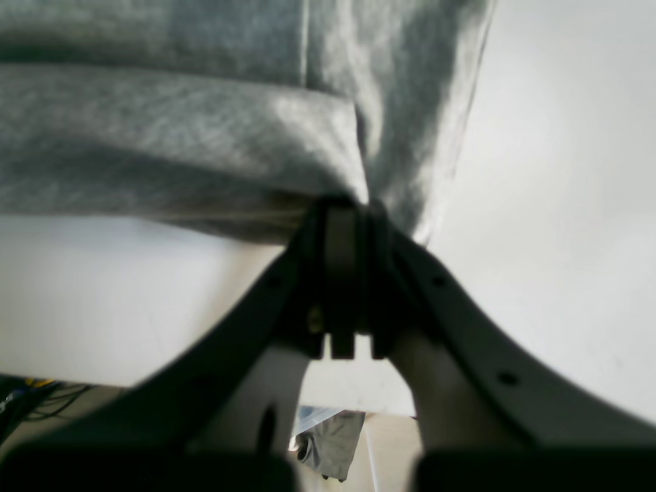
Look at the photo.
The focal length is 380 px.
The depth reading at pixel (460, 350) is 63 millimetres.
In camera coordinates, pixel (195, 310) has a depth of 146 millimetres.
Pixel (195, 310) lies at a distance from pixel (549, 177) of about 146 millimetres.
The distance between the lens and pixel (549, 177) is 141 millimetres.
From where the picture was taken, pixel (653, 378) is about 172 millimetres away.
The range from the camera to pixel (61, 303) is 145 millimetres.
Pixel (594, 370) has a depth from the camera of 170 millimetres.
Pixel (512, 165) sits 139 millimetres from the camera.
